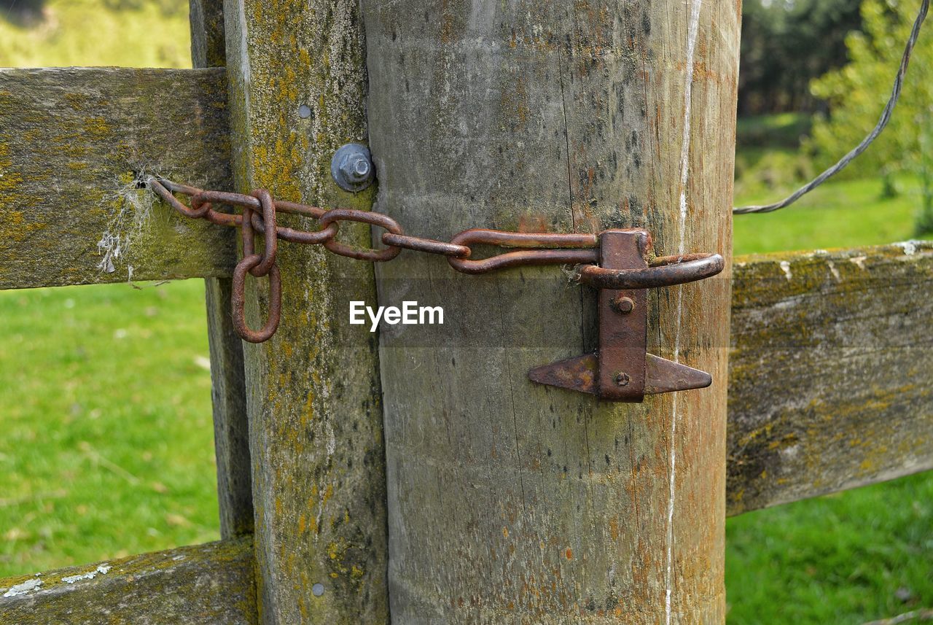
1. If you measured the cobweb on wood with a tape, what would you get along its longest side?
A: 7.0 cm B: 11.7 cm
A
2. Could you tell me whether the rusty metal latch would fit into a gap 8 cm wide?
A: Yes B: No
B
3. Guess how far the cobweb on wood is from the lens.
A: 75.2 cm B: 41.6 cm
A
